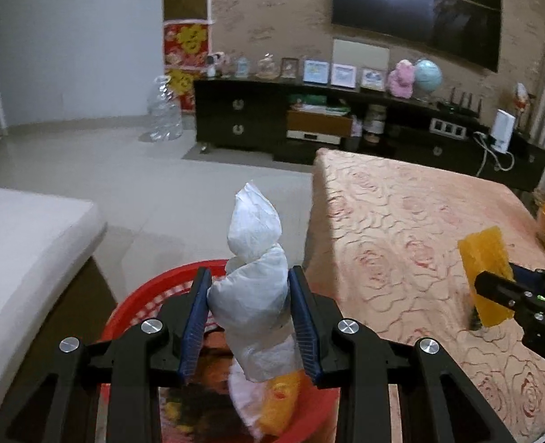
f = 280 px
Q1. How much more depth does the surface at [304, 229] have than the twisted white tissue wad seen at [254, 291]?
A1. approximately 0.992m

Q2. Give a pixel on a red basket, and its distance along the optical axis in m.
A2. [140, 304], 0.247m

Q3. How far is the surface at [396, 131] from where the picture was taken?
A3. approximately 1.337m

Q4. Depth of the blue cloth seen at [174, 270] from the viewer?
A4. blue cloth not found

